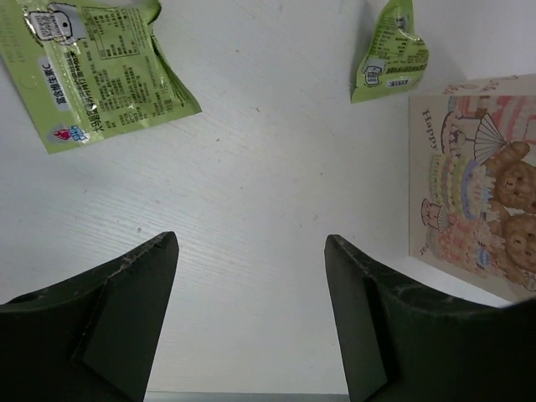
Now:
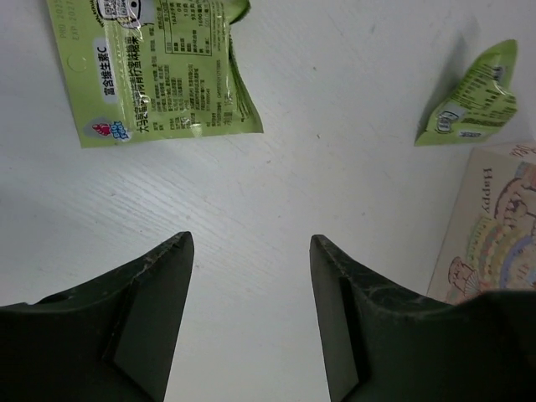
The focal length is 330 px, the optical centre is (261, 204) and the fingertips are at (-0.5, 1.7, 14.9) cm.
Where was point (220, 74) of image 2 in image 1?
[151, 68]
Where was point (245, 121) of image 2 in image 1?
[185, 105]
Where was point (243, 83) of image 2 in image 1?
[173, 72]
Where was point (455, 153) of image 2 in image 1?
[393, 104]
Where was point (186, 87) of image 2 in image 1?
[125, 85]
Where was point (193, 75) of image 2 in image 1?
[128, 74]
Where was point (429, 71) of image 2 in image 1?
[344, 35]
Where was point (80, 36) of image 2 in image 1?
[26, 58]
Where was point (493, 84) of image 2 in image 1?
[400, 32]
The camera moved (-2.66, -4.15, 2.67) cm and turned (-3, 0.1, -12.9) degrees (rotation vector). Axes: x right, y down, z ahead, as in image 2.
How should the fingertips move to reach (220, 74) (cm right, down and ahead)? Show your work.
Same point in image 1: (151, 68)
Lens distortion: small
With the camera's turn undone = (151, 68) rotated by (3, -0.1, 12.9) degrees = (184, 25)
Disparity in y = 25 - 74 = -49 px
Pixels from centre = 25 - 204 = -179 px
Depth = (focal length * move down - pixels from centre * move ahead) / disparity = (330 * (-4.15) - (-179) * 2.67) / (-49) = (-1369.5 - (-477.93)) / (-49) = -891.57 / (-49) = 18.2 cm
Right of the camera = (x - centre x) * depth / focal length = (220 - 261) * 18.2 / 330 = -2.3 cm
Down from the camera = (y - centre y) * depth / focal length = (74 - 204) * 18.2 / 330 = -7.2 cm
Offset = (right, down, depth) - fingertips = (-2.3, -7.2, 18.2) - (-0.5, 1.7, 14.9) = (-1.8, -8.9, 3.3) cm
Between the fingers? no
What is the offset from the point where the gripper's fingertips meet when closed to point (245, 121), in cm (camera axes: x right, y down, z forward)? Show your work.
Same point in image 1: (185, 105)
Lens distortion: small
With the camera's turn undone = (185, 105) rotated by (3, -0.1, 12.9) degrees = (209, 71)
Disparity in y = 71 - 121 = -50 px
Pixels from centre = 71 - 204 = -133 px
Depth = (focal length * move down - pixels from centre * move ahead) / disparity = (330 * (-4.15) - (-133) * 2.67) / (-50) = (-1369.5 - (-355.11)) / (-50) = -1014.39 / (-50) = 20.3 cm
Right of the camera = (x - centre x) * depth / focal length = (245 - 261) * 20.3 / 330 = -1.0 cm
Down from the camera = (y - centre y) * depth / focal length = (121 - 204) * 20.3 / 330 = -5.1 cm
Offset = (right, down, depth) - fingertips = (-1.0, -5.1, 20.3) - (-0.5, 1.7, 14.9) = (-0.5, -6.8, 5.4) cm
Between the fingers? no
